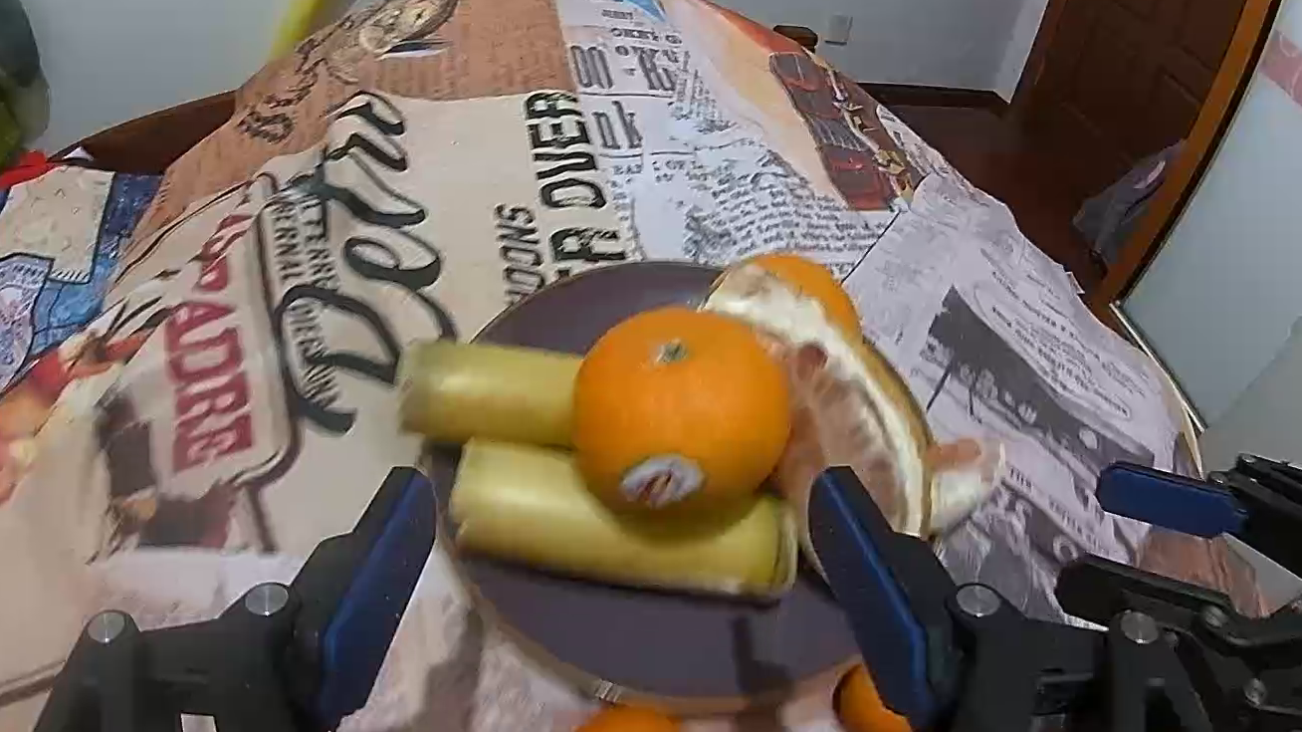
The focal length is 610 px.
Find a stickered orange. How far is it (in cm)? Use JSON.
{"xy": [683, 410], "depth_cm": 14.9}
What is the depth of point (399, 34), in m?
0.46
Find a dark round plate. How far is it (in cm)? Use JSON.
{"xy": [654, 630], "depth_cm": 17.7}
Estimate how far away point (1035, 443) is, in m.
0.24
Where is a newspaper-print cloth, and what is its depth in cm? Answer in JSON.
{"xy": [525, 174], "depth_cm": 37.6}
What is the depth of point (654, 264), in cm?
28.2
